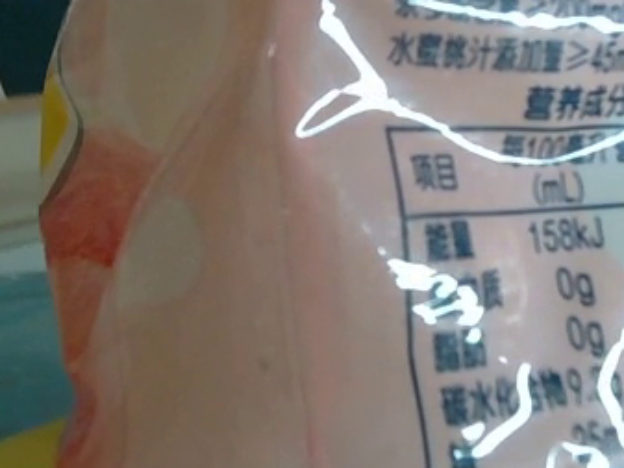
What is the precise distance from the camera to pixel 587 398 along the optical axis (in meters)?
0.060

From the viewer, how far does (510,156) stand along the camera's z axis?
6.2cm

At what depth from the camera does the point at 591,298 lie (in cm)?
6.2

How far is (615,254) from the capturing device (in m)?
0.063

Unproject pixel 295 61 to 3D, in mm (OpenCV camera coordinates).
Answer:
(-1, -14, 59)

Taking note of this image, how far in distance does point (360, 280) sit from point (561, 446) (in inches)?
0.83

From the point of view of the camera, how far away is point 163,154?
0.066m

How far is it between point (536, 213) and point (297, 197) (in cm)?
2.1

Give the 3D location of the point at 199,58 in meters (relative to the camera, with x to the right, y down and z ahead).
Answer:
(-0.010, -0.015, 0.064)

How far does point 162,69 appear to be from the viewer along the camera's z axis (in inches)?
2.65

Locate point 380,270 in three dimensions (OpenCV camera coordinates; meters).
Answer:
(0.005, 0.003, 0.058)

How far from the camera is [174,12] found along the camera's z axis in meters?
0.067

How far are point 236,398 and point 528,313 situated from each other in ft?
0.080

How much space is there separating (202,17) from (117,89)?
12 mm

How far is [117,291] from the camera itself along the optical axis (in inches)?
2.69

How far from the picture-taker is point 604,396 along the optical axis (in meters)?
0.060

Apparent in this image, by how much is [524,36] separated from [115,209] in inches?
1.60
